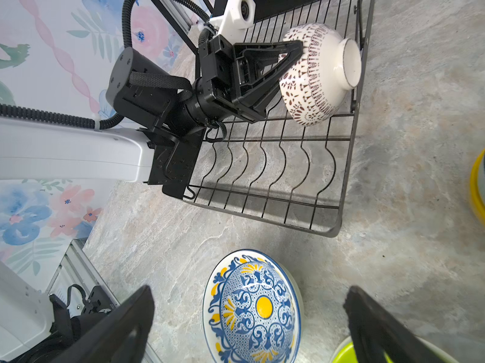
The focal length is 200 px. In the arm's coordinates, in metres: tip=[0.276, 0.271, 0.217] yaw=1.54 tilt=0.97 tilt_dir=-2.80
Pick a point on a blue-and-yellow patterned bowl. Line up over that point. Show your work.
Blue-and-yellow patterned bowl: pixel (254, 308)
Spot straight below the gripper: (327, 286)
Error right in the image ≈ -0.089 m
Error up in the image ≈ -0.026 m
Image right, in the arm's axes = (cos(yaw), sin(yaw)) = (cos(1.54), sin(1.54)) = (0.031, 1.000)
Image up, in the arm's axes = (-sin(yaw), cos(yaw)) = (-1.000, 0.031)
Move = error right × image right + error up × image up = -0.089 × (0.031, 1.000) + (-0.026) × (-1.000, 0.031) = (0.023, -0.090) m
Goal = tip + move = (0.276, 0.271) + (0.023, -0.090) = (0.299, 0.181) m
Length of the move = √(0.023² + (-0.090)²) = 0.093 m
Lined up already (within 0.02 m)? 0.093 ≥ 0.02, so no
